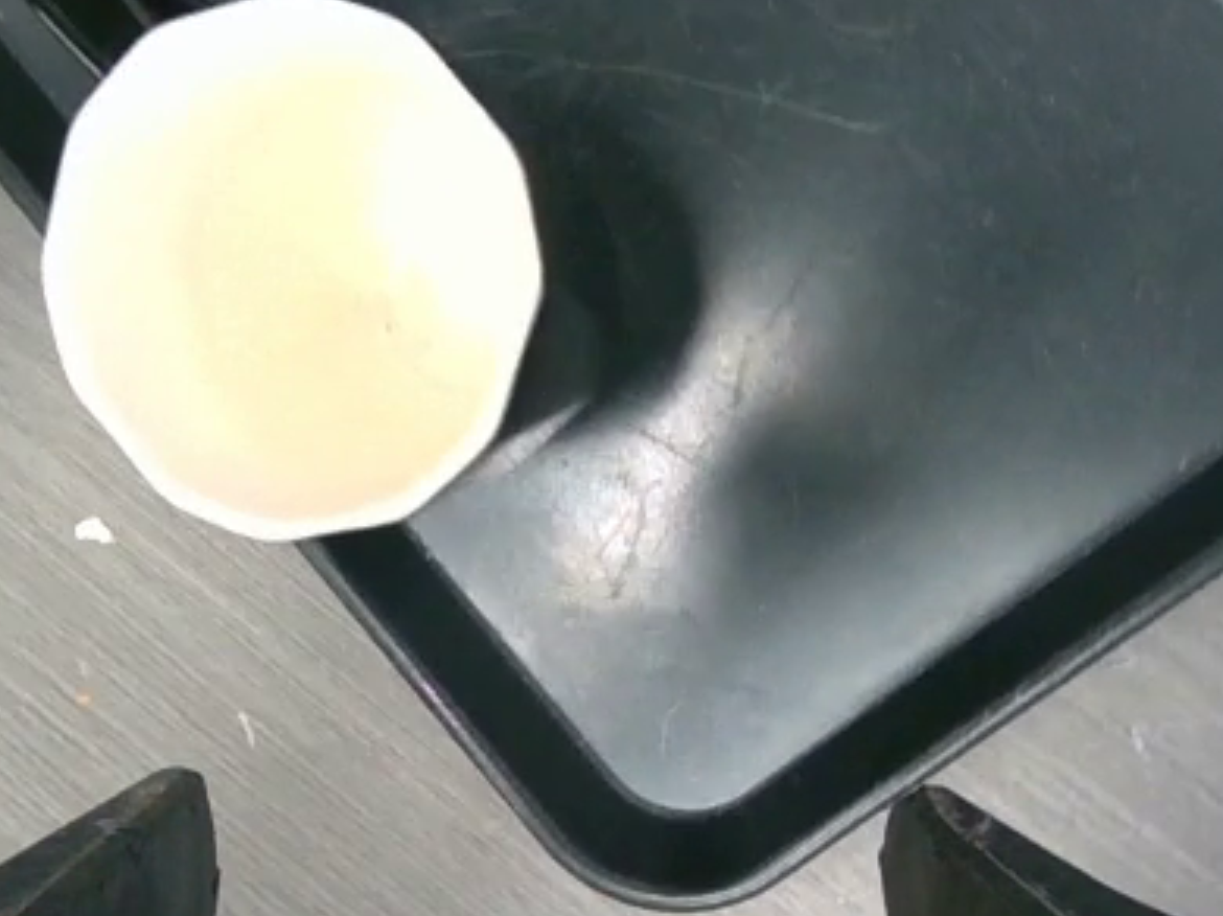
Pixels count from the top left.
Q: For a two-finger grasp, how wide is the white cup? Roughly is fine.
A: 0.08 meters.
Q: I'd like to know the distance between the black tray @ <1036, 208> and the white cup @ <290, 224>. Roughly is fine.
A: 0.16 meters.
